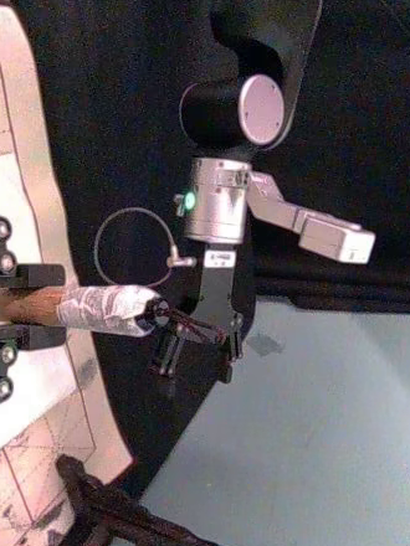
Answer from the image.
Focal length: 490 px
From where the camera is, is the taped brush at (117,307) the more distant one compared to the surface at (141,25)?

no

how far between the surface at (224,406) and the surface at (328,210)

17.9 inches

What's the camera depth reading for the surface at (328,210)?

That's 39.3 inches.

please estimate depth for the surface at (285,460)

Roughly 26.9 inches.

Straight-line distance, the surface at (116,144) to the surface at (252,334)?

That's roughly 22.2 inches.

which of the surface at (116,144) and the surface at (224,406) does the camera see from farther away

I'd go with the surface at (224,406).

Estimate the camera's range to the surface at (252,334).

That's 39.1 inches.

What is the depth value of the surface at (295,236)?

The surface at (295,236) sits about 42.1 inches away.

